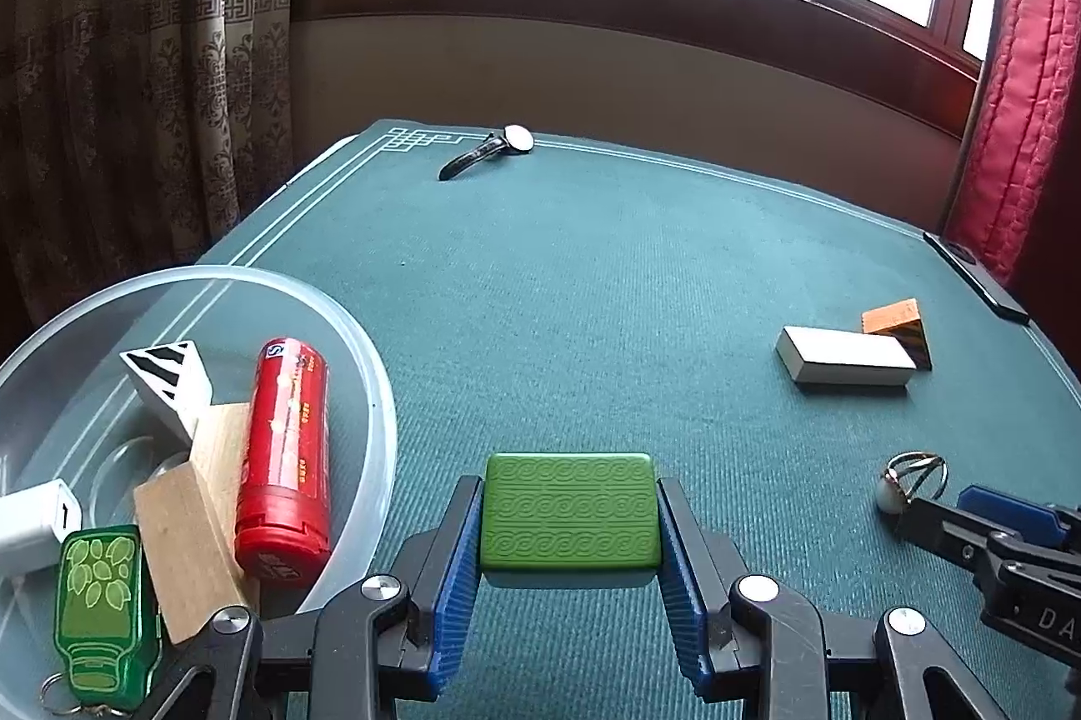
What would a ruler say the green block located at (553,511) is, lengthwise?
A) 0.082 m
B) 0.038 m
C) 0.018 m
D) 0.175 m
B) 0.038 m

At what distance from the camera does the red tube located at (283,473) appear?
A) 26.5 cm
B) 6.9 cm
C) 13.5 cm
C) 13.5 cm

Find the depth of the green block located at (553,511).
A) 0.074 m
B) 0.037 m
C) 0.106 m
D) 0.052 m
C) 0.106 m

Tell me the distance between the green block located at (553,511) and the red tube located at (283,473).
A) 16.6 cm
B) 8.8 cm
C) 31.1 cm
B) 8.8 cm

